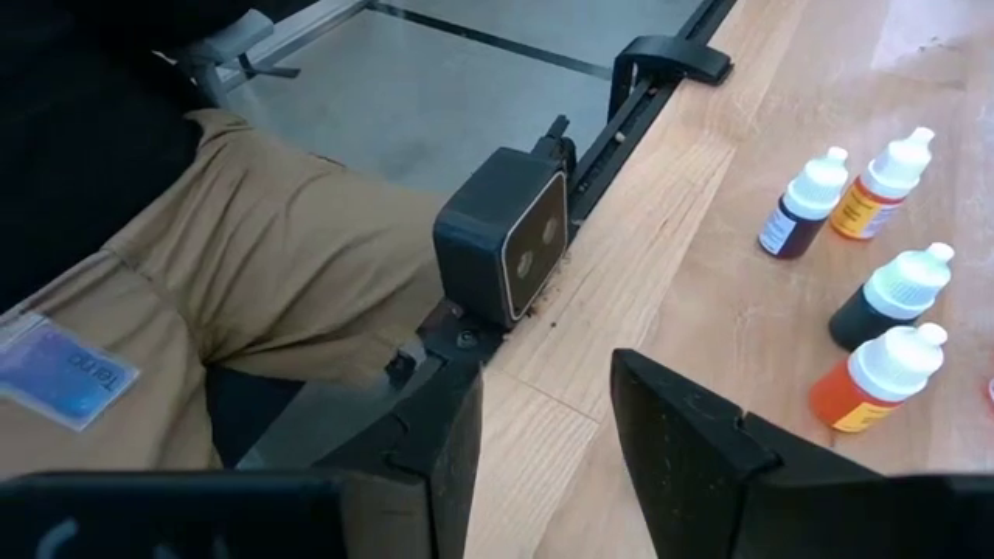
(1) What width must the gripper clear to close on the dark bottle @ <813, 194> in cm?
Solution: 1.7 centimeters
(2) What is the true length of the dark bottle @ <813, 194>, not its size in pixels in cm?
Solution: 4.7 centimeters
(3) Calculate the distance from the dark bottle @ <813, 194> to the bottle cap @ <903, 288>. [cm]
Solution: 4.5 centimeters
